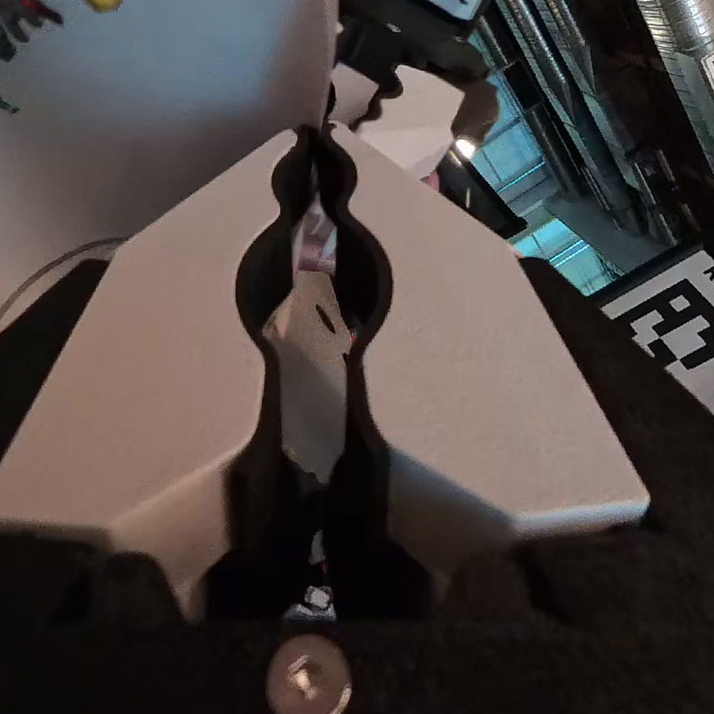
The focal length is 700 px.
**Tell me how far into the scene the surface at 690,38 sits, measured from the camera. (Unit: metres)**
About 3.65 metres.

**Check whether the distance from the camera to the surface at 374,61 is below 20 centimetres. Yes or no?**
No

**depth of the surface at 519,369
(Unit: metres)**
Depth: 0.08 metres.

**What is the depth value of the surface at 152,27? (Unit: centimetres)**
Roughly 13 centimetres from the viewpoint.

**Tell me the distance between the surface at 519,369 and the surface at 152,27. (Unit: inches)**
Roughly 4 inches.

